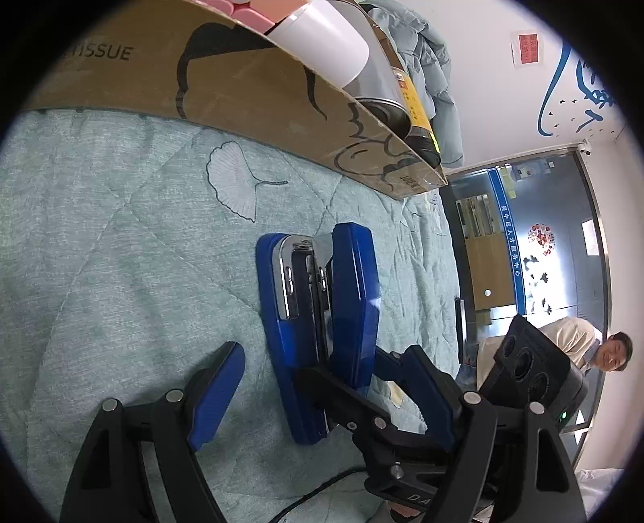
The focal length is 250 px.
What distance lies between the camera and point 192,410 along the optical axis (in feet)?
0.21

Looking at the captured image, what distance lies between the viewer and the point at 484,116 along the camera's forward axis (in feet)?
3.58

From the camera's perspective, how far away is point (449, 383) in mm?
81

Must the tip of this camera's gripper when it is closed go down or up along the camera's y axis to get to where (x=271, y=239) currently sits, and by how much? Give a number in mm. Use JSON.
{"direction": "up", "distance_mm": 56}

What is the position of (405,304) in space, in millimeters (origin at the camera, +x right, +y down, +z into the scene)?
(95, 30, 275)

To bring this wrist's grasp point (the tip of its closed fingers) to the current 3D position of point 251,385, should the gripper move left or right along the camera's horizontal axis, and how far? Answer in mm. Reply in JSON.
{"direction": "left", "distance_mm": 36}

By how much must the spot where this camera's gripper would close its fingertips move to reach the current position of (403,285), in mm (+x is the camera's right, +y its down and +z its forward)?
(94, -27, 148)

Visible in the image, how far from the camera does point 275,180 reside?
0.477 feet

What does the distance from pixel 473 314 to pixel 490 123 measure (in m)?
1.74

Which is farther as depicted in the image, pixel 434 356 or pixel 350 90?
pixel 434 356

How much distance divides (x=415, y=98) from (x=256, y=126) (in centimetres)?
16.8

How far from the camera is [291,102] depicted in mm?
102

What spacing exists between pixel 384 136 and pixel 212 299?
0.15 metres

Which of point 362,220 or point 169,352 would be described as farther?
point 362,220

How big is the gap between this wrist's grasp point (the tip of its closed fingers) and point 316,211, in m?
0.10

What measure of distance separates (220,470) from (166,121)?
0.578ft

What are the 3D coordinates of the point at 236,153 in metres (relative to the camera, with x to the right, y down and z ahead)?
(-0.050, -0.073, 0.124)

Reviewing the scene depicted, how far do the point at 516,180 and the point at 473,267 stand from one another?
99.7 cm

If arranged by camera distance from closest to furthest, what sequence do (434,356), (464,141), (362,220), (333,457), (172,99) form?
(172,99) < (333,457) < (362,220) < (434,356) < (464,141)

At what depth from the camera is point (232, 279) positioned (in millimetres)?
115

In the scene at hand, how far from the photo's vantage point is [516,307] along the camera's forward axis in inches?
71.50

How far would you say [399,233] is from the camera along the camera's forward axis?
0.29 meters

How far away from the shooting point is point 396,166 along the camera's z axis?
20.0 cm

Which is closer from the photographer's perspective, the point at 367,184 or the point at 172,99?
the point at 172,99

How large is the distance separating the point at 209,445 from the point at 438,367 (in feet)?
1.22

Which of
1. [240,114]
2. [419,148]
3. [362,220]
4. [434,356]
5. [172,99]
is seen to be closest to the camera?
[172,99]

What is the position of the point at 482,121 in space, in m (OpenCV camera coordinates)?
(1.070, -1.056, 1.154)
